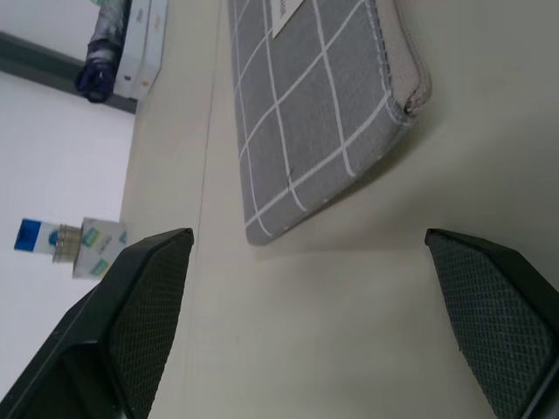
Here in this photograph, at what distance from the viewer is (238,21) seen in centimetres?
23.8

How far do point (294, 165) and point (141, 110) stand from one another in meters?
0.55

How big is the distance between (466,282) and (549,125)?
4.5 cm

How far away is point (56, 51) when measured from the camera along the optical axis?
0.78 metres

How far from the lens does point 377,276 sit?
11.7cm

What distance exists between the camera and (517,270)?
6.9cm

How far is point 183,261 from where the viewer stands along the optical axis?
90mm

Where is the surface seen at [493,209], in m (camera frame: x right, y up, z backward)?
(0.057, 0.001, -0.091)

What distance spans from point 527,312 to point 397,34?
84 mm

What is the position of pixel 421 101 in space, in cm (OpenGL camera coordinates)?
(4.0, 3.1, -9.6)

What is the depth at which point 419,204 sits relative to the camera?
4.25 inches

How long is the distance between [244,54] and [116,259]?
18.3cm

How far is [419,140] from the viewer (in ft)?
0.36

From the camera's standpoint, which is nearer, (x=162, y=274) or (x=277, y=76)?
(x=162, y=274)

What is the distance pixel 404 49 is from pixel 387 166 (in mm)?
38

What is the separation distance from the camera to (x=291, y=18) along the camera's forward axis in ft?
0.55

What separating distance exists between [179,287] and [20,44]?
940mm

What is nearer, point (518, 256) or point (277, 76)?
point (518, 256)

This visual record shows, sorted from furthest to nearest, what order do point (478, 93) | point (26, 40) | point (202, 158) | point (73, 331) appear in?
point (26, 40) > point (202, 158) > point (478, 93) > point (73, 331)

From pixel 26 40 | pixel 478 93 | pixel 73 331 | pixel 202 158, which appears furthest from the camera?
pixel 26 40

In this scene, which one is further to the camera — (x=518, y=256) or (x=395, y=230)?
(x=395, y=230)

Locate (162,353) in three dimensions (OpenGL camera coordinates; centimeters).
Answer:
(-2.6, -3.2, -7.6)

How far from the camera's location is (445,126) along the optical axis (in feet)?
0.34
